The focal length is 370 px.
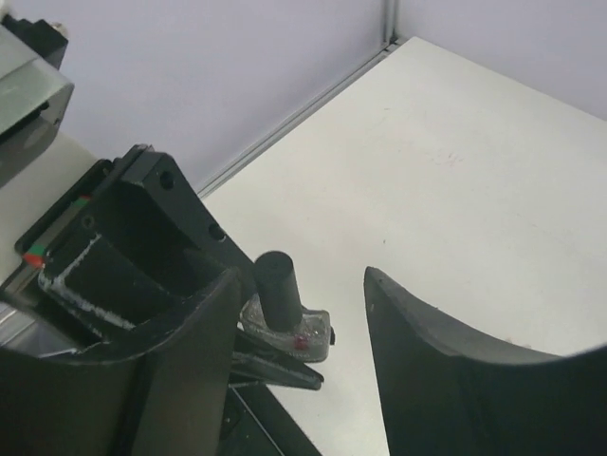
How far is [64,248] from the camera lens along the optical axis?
4.84 inches

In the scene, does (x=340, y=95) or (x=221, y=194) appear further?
(x=340, y=95)

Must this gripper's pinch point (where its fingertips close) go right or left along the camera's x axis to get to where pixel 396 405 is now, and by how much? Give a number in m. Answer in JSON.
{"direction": "right", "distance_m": 0.026}

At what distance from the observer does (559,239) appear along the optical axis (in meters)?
0.54

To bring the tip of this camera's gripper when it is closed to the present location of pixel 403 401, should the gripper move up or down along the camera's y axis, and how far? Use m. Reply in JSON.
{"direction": "down", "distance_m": 0.025}

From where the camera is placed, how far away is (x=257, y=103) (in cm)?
69.9

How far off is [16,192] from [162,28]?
0.48 metres

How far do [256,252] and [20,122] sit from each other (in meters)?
0.51

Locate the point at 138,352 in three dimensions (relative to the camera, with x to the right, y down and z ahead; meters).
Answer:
(-0.031, 0.023, 0.069)

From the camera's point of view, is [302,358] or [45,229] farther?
[302,358]

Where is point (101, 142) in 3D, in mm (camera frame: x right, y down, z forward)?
(-306, -135, 553)

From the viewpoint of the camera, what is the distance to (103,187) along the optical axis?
140 millimetres

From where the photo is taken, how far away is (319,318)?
0.17 m

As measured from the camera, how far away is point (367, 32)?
2.532ft

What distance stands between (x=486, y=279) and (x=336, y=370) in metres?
0.25

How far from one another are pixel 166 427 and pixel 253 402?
1.515ft

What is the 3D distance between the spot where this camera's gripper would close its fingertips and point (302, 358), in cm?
4.6

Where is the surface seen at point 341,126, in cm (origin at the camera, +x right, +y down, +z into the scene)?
(7.2, -20.3, 70.8)

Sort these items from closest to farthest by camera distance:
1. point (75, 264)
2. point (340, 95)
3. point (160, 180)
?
point (75, 264)
point (160, 180)
point (340, 95)

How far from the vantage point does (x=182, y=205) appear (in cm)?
15.7

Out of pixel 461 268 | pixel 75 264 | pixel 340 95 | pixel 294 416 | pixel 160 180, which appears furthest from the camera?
pixel 340 95

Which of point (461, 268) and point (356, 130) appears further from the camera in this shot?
point (356, 130)

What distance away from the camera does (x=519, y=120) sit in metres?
0.65

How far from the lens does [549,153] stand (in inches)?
24.05

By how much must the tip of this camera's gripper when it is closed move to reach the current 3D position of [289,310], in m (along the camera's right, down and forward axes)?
(-0.005, 0.014, 0.001)

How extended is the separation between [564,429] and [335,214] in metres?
0.58

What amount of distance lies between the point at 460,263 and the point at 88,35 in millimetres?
585
